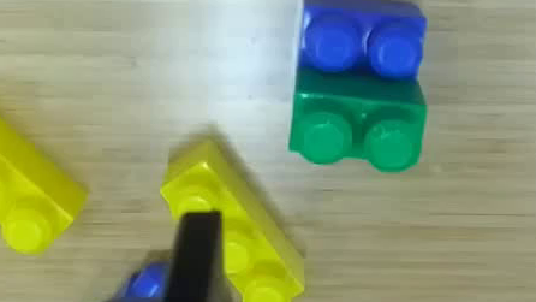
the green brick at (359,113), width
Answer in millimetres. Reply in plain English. Edge to edge, the green brick at (359,113) spans 41 mm.
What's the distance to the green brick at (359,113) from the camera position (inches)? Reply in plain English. The range from the camera to the green brick at (359,113) is 16 in.
